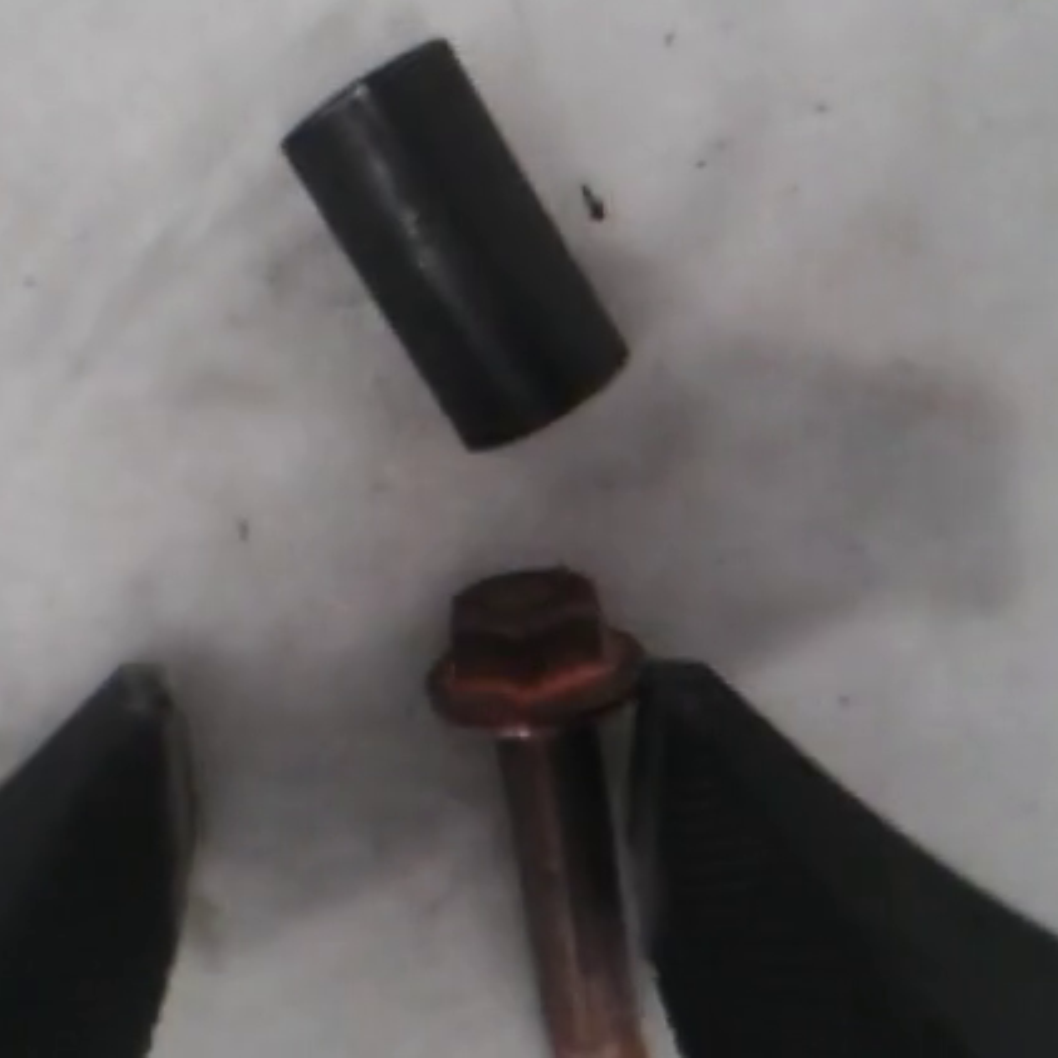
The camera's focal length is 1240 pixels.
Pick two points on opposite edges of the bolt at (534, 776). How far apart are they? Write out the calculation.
Physical size ≈ 4.3 cm
Edge pixels: (532, 571), (538, 986)
Size in the image = √((538 − 532)² + (986 − 571)²) = 415 px
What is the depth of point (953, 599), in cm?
14.3
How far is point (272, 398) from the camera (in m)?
0.13
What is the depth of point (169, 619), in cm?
12.9
